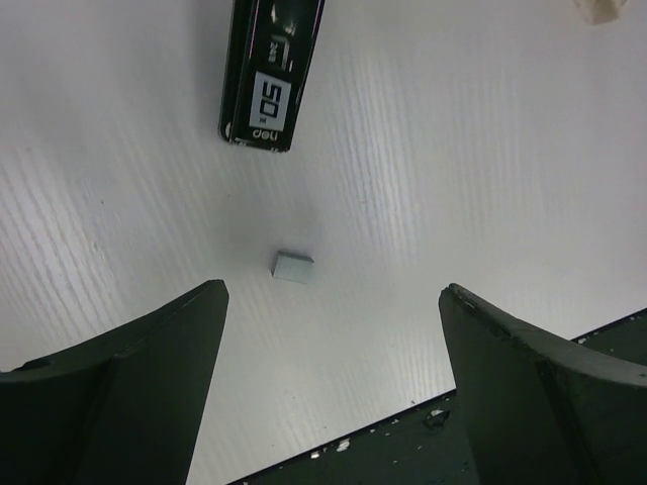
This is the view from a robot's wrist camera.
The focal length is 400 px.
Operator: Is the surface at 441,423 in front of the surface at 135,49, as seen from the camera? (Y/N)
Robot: N
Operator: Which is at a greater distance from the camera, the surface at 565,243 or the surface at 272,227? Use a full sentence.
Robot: Between the surface at 565,243 and the surface at 272,227, the greater distance from the camera belongs to the surface at 565,243.
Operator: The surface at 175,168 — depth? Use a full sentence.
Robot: From where the picture was taken, the surface at 175,168 is about 17.7 centimetres away.
